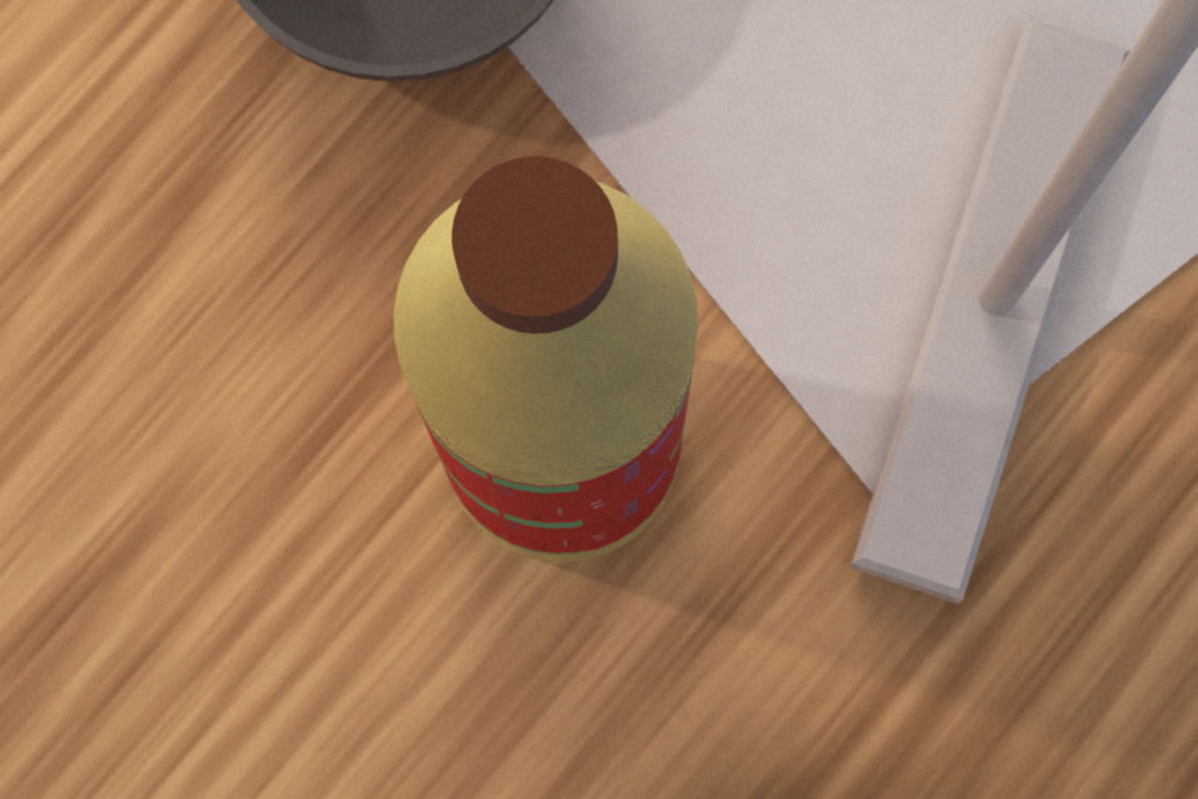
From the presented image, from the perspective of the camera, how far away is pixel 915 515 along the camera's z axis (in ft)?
1.87

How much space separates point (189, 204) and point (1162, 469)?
0.903 ft

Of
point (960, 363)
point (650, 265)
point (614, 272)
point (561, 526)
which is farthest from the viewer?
point (960, 363)

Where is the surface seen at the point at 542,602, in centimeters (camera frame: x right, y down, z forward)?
(-1.5, 5.4, 57.9)

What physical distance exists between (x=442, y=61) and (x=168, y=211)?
0.09 metres

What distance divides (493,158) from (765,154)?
0.247 feet

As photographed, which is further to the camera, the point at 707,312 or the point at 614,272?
the point at 707,312

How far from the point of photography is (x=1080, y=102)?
0.59m

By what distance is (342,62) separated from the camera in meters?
0.57

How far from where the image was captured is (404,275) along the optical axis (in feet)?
1.48

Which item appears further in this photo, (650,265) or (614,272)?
(650,265)

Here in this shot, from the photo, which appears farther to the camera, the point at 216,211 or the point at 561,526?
the point at 216,211

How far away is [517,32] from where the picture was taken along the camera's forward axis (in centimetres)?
57.0

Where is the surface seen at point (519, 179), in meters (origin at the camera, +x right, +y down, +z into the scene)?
(-0.014, -0.040, 0.394)

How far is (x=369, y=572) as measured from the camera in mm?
581

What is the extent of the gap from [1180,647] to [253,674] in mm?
245

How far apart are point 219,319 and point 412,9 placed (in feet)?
0.33

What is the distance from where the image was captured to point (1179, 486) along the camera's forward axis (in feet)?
1.92

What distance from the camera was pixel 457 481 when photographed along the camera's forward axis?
519mm

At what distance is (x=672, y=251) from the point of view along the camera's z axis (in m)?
0.45

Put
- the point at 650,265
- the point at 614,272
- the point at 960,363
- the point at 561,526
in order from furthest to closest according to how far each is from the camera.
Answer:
the point at 960,363
the point at 561,526
the point at 650,265
the point at 614,272

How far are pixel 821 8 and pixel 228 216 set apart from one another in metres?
0.17

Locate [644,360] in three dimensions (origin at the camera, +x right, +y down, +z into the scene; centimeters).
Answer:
(0.9, -0.8, 43.2)
